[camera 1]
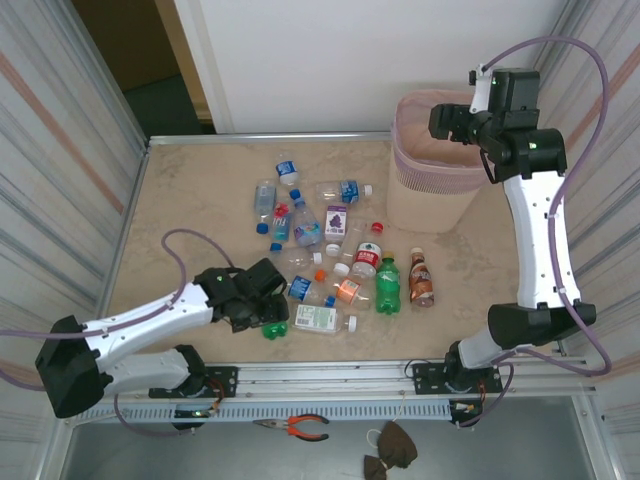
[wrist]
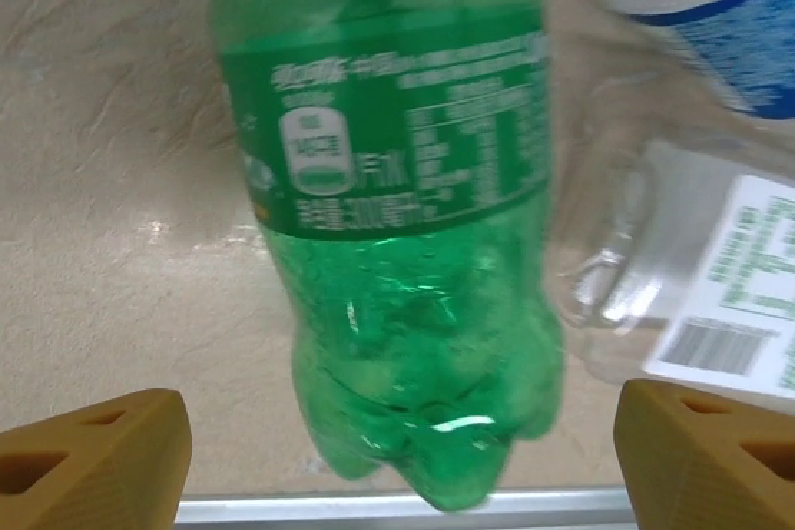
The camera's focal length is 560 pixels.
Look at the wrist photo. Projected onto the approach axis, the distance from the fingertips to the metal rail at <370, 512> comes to 5.2 cm.
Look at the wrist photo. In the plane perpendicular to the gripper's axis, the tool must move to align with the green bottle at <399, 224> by 0.0 cm to the right and 3.0 cm up.
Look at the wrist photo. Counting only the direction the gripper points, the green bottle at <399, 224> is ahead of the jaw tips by 1.1 cm.
